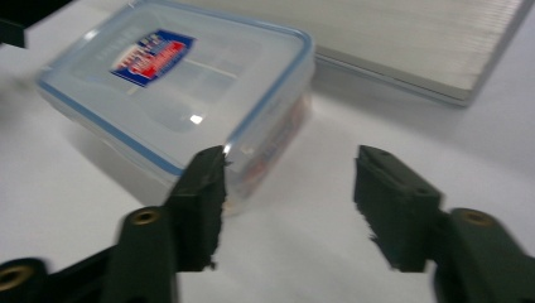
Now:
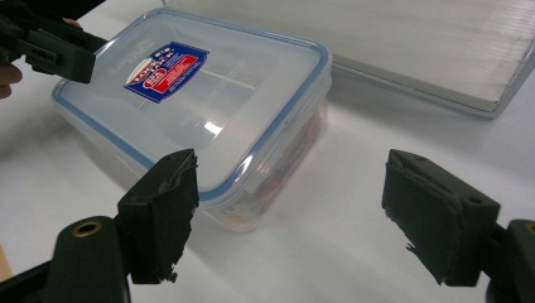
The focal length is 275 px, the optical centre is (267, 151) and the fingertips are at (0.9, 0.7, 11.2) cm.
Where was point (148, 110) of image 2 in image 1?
[134, 95]
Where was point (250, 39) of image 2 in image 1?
[236, 28]
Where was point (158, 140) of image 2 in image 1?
[144, 123]
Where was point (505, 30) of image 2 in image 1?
[478, 25]
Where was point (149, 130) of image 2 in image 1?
[136, 114]
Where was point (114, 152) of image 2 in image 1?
[100, 135]
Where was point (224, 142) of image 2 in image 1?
[210, 124]
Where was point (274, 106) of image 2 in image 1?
[258, 90]
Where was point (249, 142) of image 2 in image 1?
[234, 123]
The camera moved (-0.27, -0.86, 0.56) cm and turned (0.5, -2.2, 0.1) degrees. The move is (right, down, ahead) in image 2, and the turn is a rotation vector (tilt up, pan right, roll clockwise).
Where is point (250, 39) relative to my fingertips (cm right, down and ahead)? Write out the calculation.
Match in image 1: (236, 28)
Lens distortion: small
With the camera's turn undone = (236, 28) rotated by (-0.5, 2.2, -0.1) degrees = (247, 31)
Shift in y = 31 − 39 = -8 px, too small to triangulate
Estimated depth ≈ 18.7 cm
Right of the camera = (x − centre x) × depth ÷ focal length = (250 − 267) × 18.7 ÷ 275 = -1.2 cm
Down from the camera = (y − centre y) × depth ÷ focal length = (39 − 151) × 18.7 ÷ 275 = -7.6 cm
Offset = (right, down, depth) − fingertips = (-1.2, -7.6, 18.7) − (0.9, 0.7, 11.2) = (-2.1, -8.3, 7.5) cm
If I closed now, would that point be between the fingertips? no
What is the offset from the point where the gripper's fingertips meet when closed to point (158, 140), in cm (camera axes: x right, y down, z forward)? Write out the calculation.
Match in image 1: (144, 123)
Lens distortion: small
With the camera's turn undone = (144, 123) rotated by (-0.5, 2.2, -0.1) degrees = (157, 126)
Shift in y = 126 − 140 = -14 px
Pixels from centre = 126 − 151 = -25 px
Depth = (focal length × move down − pixels from centre × move ahead) ÷ shift = (275 × (-0.86) − (-25) × 0.56) ÷ (-14) = (-236.5 − (-14)) ÷ (-14) = -222.5 ÷ (-14) = 15.9 cm
Right of the camera = (x − centre x) × depth ÷ focal length = (158 − 267) × 15.9 ÷ 275 = -6.3 cm
Down from the camera = (y − centre y) × depth ÷ focal length = (140 − 151) × 15.9 ÷ 275 = -0.6 cm
Offset = (right, down, depth) − fingertips = (-6.3, -0.6, 15.9) − (0.9, 0.7, 11.2) = (-7.2, -1.3, 4.7) cm
If I closed now, would that point be between the fingertips? no
